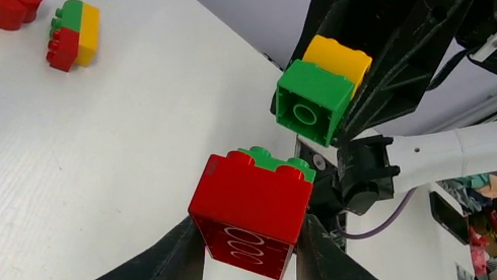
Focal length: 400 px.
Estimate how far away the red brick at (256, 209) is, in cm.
11.0
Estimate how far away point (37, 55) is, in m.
0.409
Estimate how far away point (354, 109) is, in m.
0.195
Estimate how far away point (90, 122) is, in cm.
42.0
